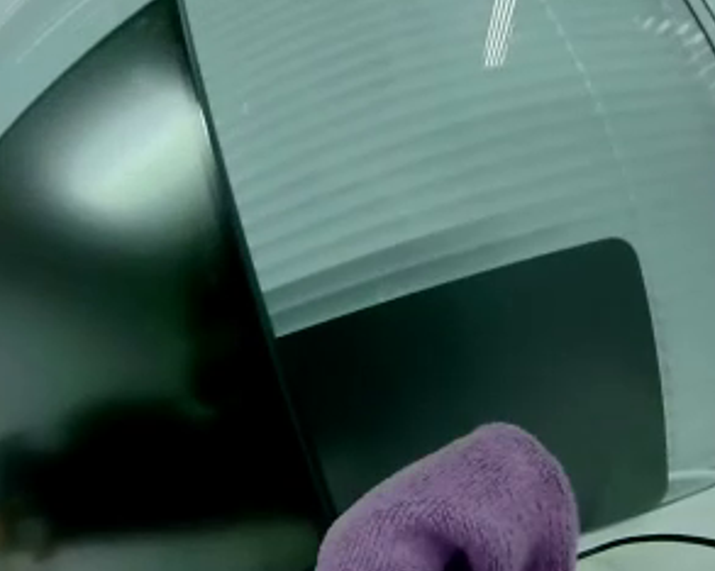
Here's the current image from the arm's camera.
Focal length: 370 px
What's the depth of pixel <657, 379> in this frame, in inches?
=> About 9.6 inches from the camera.
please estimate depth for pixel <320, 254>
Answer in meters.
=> About 0.331 meters.
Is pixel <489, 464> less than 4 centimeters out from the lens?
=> No.
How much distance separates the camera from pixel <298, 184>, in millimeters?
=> Close to 338 millimeters.
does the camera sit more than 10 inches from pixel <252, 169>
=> Yes.
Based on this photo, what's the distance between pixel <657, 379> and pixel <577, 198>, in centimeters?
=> Estimated: 16.4 centimeters.
